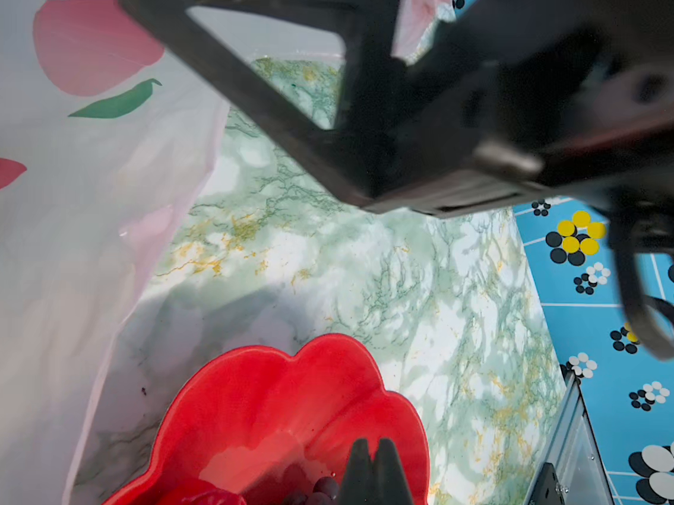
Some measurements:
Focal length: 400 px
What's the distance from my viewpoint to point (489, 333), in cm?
53.0cm
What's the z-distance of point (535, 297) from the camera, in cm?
67.4cm
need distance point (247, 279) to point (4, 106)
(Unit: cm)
15.6cm
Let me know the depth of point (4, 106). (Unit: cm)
21.2cm
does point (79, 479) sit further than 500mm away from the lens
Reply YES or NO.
NO
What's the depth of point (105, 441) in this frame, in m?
0.220m
